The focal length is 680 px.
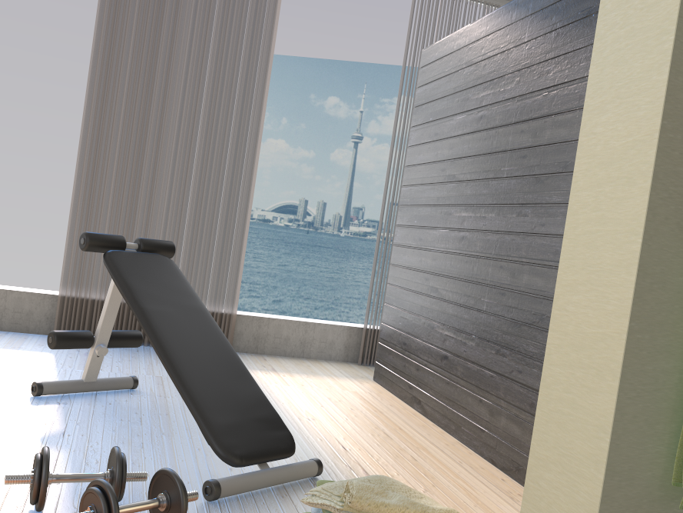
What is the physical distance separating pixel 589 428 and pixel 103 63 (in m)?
3.93

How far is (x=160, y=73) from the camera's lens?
434 cm

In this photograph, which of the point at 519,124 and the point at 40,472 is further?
the point at 519,124

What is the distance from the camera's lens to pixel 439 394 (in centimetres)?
350

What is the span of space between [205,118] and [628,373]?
378 cm

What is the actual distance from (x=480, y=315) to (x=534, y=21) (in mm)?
1368

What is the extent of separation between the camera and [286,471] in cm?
234

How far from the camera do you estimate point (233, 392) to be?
8.17 ft

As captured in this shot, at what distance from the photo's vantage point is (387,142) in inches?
1334

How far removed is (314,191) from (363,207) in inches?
106

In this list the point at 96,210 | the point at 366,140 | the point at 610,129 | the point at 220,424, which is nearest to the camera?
the point at 610,129

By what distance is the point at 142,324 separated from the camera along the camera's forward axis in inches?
101

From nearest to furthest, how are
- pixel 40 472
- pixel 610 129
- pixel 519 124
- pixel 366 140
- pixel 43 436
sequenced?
pixel 610 129 → pixel 40 472 → pixel 43 436 → pixel 519 124 → pixel 366 140

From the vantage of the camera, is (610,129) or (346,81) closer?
(610,129)

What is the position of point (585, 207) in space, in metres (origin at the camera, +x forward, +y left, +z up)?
(1.18, -0.42, 0.09)

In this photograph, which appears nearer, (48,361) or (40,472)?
(40,472)

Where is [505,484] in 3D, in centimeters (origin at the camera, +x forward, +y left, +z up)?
(271, -65, -91)

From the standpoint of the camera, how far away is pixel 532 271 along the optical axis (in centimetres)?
285

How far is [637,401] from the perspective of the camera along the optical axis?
3.49 feet

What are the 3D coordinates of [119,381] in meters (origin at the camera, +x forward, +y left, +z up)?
(3.23, 1.05, -0.59)

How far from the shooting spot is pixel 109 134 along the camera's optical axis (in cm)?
428

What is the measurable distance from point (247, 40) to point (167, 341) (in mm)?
2631

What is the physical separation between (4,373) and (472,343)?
2.24 metres
